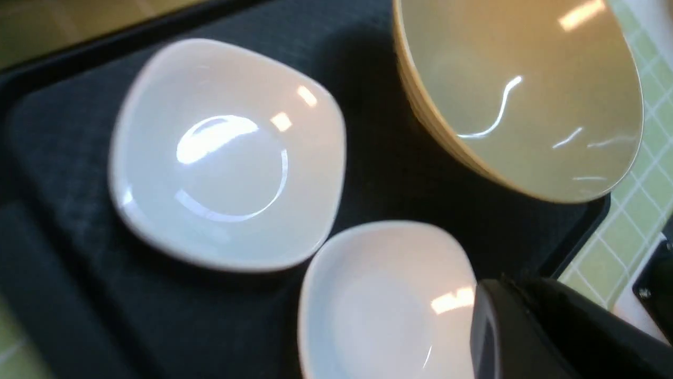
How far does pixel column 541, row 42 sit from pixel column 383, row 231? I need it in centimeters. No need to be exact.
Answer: 23 cm
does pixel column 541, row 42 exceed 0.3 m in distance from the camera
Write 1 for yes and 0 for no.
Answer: 1
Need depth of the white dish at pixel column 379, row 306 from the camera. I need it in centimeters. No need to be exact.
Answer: 30 cm
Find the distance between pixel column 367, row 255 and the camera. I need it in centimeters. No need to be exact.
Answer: 31 cm
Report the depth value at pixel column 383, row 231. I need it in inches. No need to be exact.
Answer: 12 in
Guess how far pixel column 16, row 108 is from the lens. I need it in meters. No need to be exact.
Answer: 0.25 m
